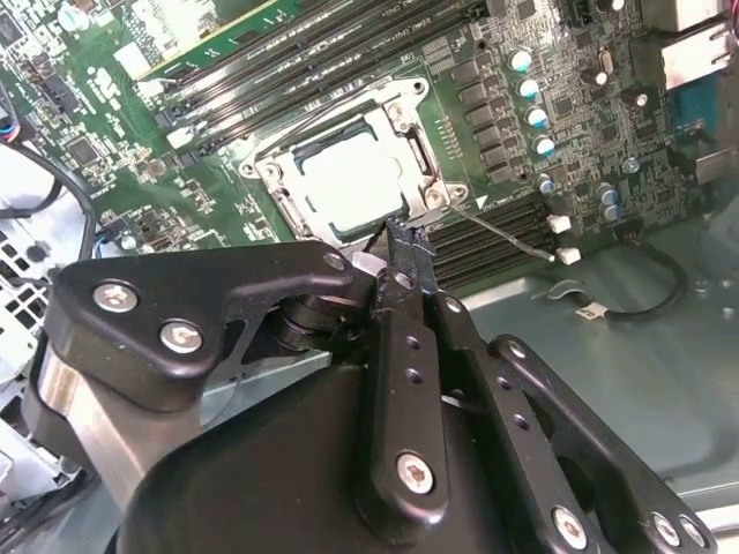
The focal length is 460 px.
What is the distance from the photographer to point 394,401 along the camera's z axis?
0.240ft

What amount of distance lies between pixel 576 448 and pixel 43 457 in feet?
0.892

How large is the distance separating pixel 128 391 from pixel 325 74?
0.585ft

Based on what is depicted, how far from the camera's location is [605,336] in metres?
0.205

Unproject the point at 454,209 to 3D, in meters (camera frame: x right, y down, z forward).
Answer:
(0.045, -0.034, 0.237)

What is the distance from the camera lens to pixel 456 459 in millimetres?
77

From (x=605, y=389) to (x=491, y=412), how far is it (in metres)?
0.126

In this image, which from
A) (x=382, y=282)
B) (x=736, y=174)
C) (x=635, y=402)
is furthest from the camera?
(x=736, y=174)

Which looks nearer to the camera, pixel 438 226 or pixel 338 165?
pixel 338 165

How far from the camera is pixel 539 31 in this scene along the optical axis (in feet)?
0.641

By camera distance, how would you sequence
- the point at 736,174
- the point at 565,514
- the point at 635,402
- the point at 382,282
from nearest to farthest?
the point at 565,514 → the point at 382,282 → the point at 635,402 → the point at 736,174

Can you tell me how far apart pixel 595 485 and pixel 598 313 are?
0.471 feet

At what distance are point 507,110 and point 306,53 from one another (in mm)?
95

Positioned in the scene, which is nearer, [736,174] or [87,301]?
[87,301]

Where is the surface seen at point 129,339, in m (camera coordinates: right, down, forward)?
(-0.034, 0.009, 0.065)

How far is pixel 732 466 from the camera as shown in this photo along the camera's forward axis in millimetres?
139

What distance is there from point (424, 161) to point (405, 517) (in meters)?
0.190

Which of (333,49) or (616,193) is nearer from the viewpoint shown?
(333,49)

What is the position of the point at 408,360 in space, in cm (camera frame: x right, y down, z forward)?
(0.8, 1.6, 8.5)

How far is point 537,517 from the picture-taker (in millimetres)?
64

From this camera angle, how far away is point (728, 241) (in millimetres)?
178

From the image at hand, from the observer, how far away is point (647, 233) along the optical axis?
0.233 metres

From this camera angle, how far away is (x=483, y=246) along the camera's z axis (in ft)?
0.815
